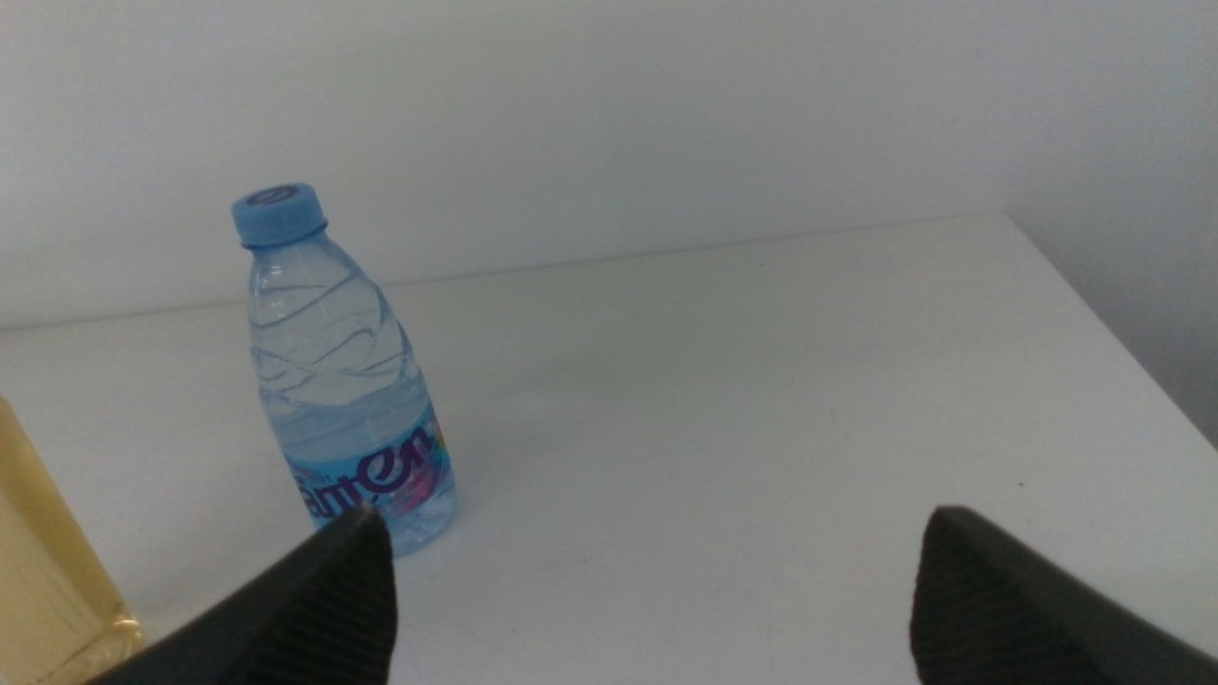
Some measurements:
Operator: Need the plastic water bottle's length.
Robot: 6.5 inches.
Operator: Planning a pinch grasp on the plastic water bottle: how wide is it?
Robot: 2.4 inches.
